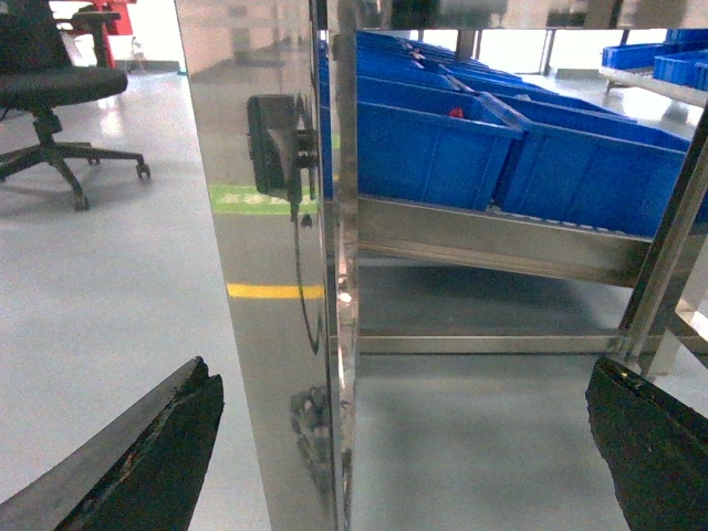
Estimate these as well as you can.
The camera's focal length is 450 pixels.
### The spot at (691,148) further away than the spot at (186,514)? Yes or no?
Yes.

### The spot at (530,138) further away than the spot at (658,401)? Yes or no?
Yes.

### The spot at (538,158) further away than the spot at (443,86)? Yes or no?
No.

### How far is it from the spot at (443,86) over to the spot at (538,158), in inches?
25.2 in.

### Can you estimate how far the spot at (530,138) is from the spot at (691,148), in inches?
9.7 in.

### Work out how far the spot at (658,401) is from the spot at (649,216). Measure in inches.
37.4 in.

